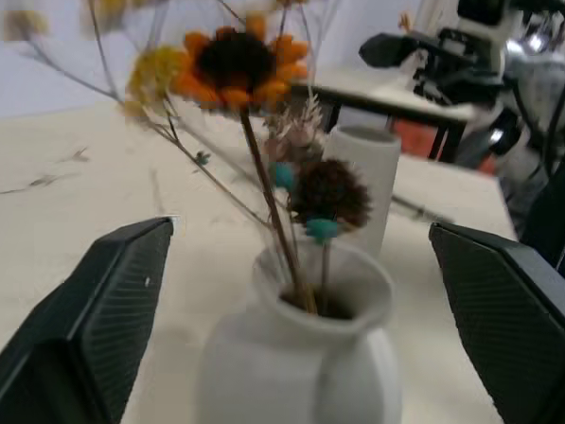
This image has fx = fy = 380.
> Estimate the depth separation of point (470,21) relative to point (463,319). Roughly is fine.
Point (470,21) is farther by 212 mm.
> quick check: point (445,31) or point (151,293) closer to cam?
Point (151,293) is nearer the lens.
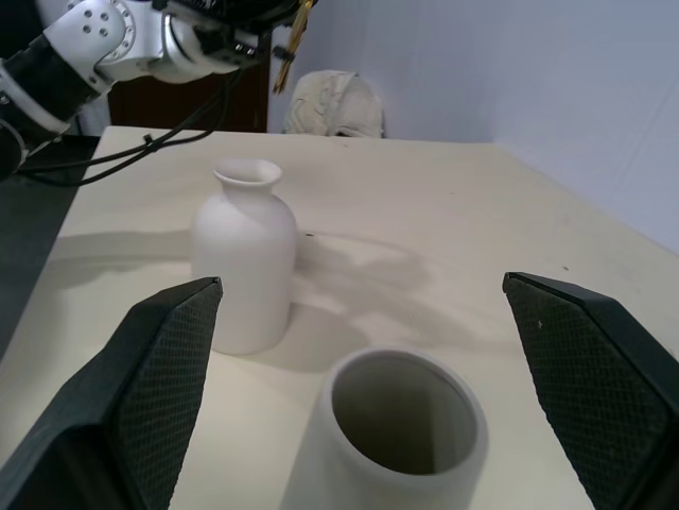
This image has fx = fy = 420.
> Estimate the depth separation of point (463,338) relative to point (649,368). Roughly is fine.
Point (463,338) is farther by 320 mm.
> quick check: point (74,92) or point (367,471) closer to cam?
Point (367,471) is nearer the lens.
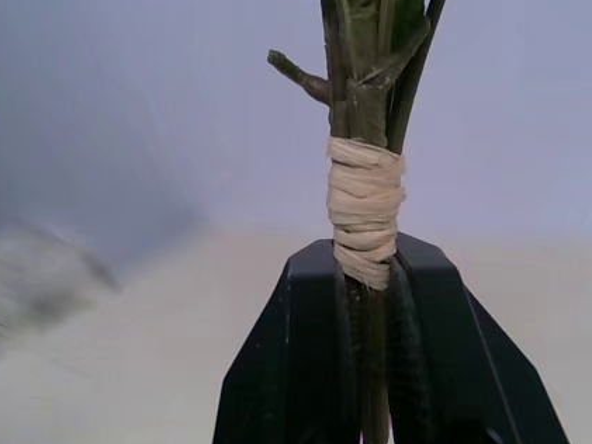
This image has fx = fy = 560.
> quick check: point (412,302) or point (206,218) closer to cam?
Point (412,302) is nearer the lens.
